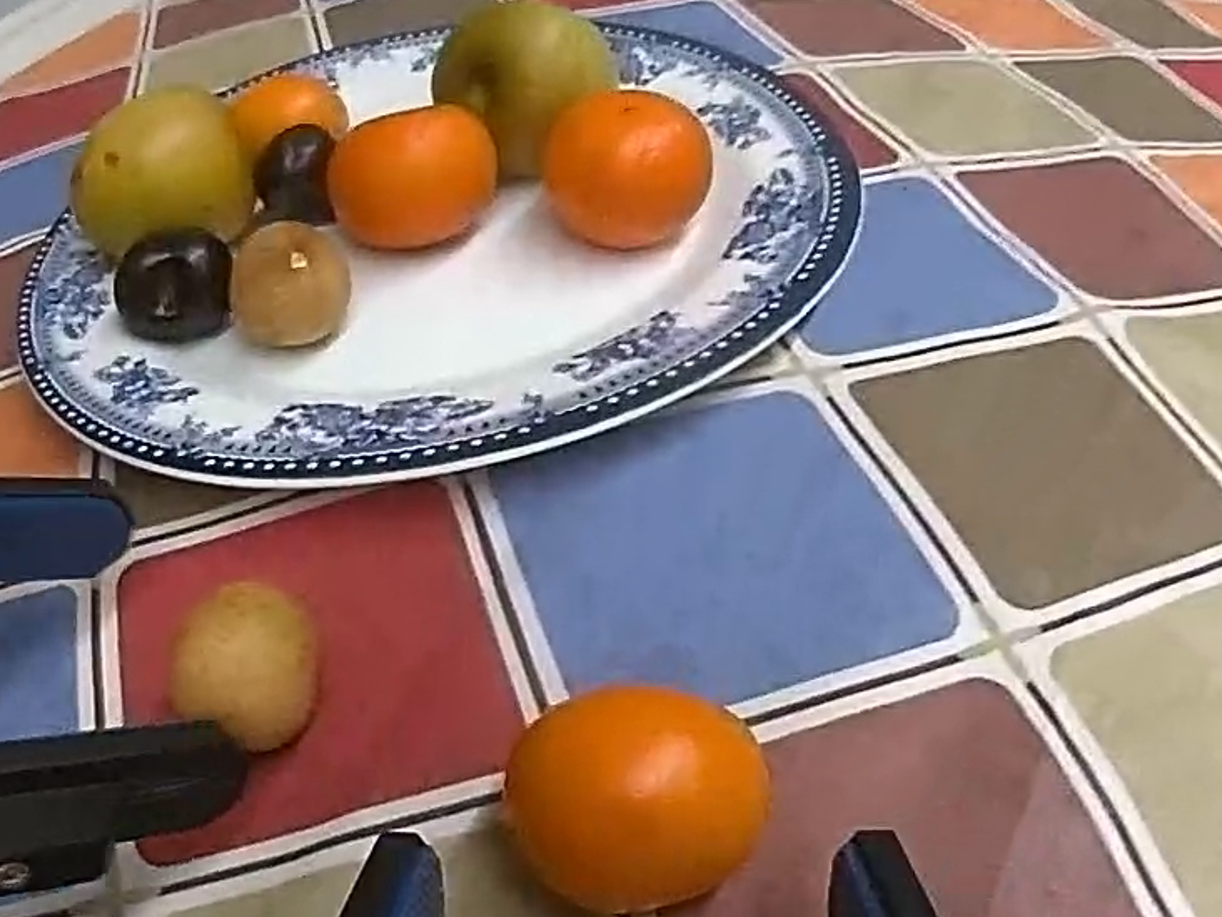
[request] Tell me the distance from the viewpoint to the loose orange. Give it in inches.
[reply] 4.9 inches
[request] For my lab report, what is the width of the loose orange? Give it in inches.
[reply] 1.4 inches
